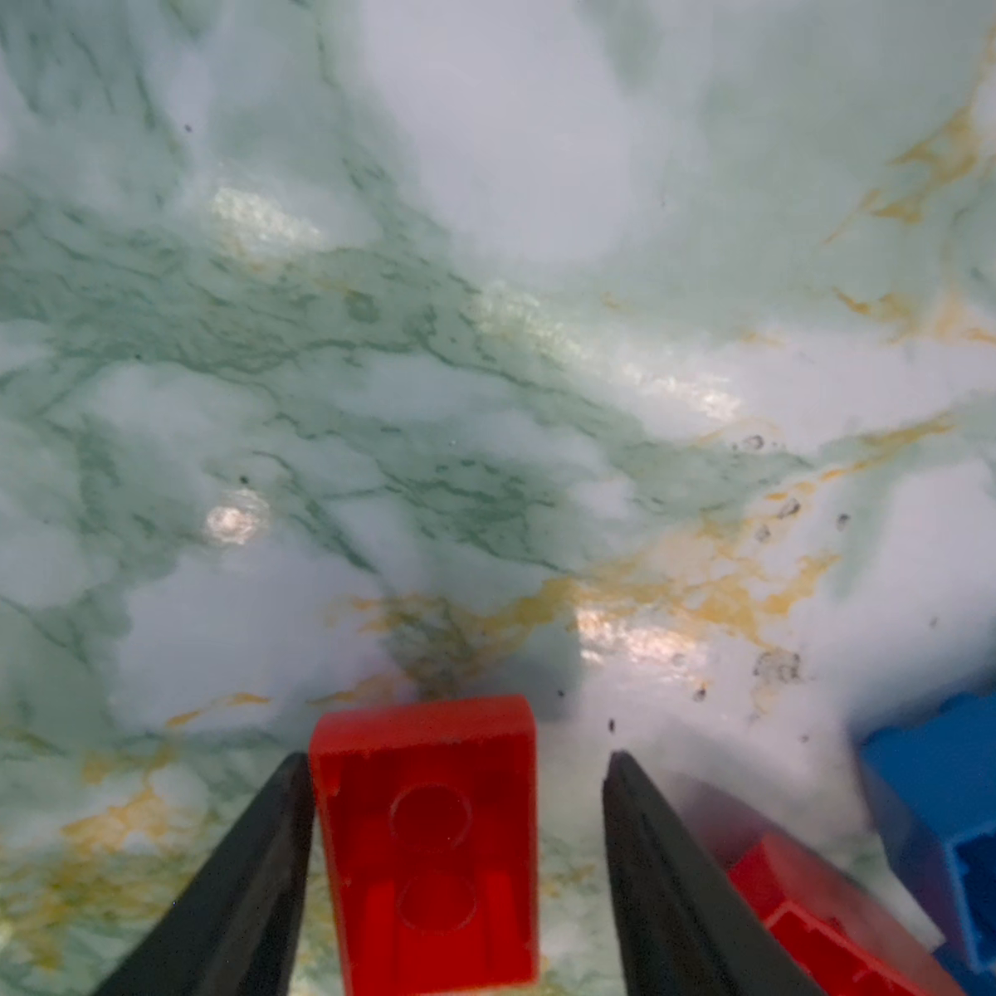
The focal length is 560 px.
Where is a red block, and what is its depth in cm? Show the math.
Pixel: (423, 776)
Opposite edges: (326, 858), (536, 837)
Size in the image = √((536 − 326)² + (858 − 837)²) = 211 px
Physical size ≈ 3.2 cm
Distance from the camera = focal length × physical size ÷ size in the image = 560 × 3.2 ÷ 211 = 8.5 cm
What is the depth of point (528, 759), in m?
0.080
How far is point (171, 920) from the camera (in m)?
0.060
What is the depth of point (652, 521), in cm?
9.8
